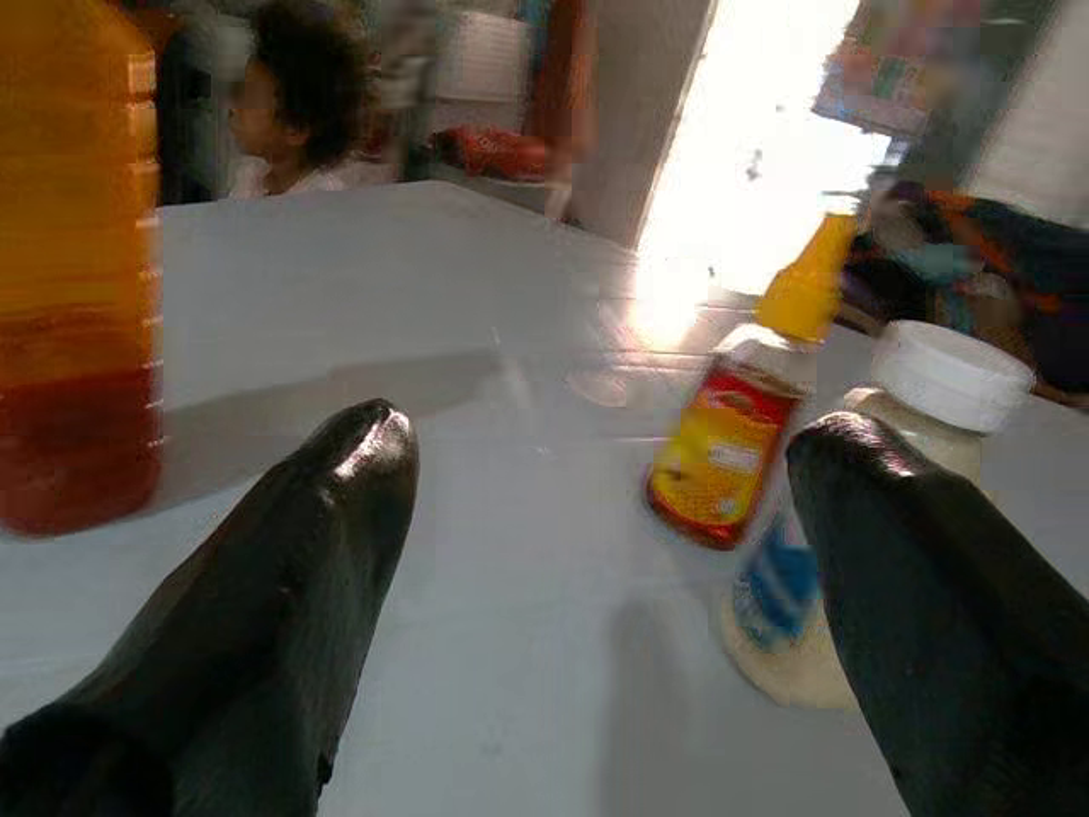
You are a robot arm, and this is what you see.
Rotate this image 180 degrees: would the child then appear lower than the orange bottle at 80,438? -> Yes.
Sliding the child straight sideways in the image until it meets the sauce bottle at 705,484, which direction would it travel: right or left? -> Right.
If they were exactly equal in size, which would fill less of the frame: the sauce bottle at 705,484 or the orange bottle at 80,438? -> The sauce bottle.
Does the orange bottle at 80,438 lie within pixel columns width / 2 to width? -> No.
If this picture were projected onto a screen, which side would the orange bottle at 80,438 be on for the audience in front: left or right? -> Left.
Should a gripper that must stay clear of the child avoid moving left from the sauce bottle at 705,484, as seen by the camera? -> Yes.
